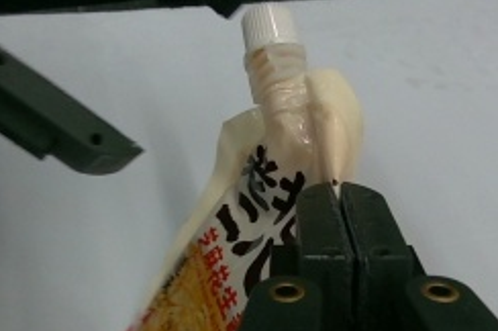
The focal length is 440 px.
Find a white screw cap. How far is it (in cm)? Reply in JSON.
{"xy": [266, 23], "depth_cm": 11.8}
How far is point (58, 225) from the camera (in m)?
0.23
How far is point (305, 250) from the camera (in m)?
0.08
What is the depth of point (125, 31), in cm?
33.1
